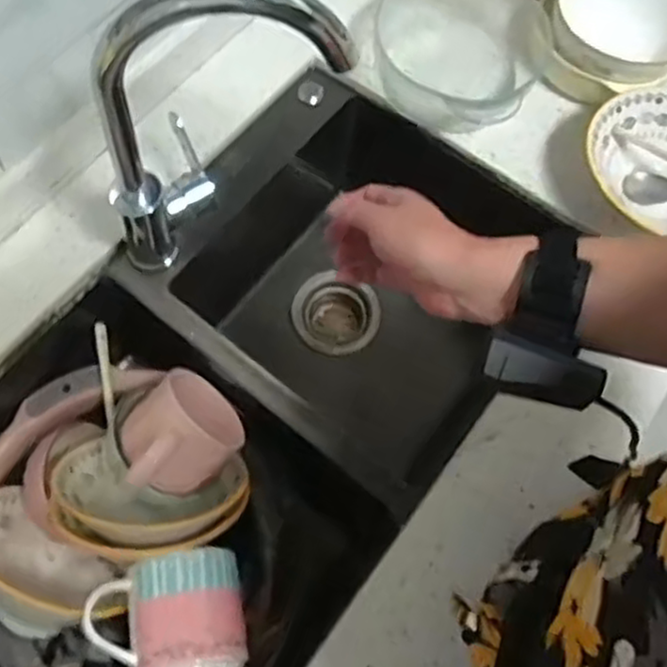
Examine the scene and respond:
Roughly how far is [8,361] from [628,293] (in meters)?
0.550

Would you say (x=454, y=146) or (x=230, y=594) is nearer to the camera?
(x=230, y=594)

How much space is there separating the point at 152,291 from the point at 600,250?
16.74 inches

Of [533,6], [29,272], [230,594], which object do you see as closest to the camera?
[230,594]

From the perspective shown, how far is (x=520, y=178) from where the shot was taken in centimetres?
77.8

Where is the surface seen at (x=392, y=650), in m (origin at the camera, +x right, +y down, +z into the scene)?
(0.043, 0.240, 0.605)

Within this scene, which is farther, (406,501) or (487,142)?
(487,142)

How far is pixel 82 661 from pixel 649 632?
0.526 meters

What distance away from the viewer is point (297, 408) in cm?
67.0

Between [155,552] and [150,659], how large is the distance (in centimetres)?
7.7

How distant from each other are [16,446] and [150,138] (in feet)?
1.132

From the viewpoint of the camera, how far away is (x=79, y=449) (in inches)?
28.35

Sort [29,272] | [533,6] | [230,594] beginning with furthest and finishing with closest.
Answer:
[533,6] → [29,272] → [230,594]

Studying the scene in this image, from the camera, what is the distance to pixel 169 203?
0.665 m

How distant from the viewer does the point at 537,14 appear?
0.778 metres

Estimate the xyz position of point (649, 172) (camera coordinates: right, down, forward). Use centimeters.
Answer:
(31.8, -16.7, 75.5)

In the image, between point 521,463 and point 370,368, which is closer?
point 521,463

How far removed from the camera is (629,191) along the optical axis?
0.764 m

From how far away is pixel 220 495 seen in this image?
73.1 cm

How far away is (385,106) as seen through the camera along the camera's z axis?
0.812m

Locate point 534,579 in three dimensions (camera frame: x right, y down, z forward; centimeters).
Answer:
(12.4, 15.0, 49.4)

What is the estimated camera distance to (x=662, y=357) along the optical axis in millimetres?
457

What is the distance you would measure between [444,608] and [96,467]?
0.342 meters
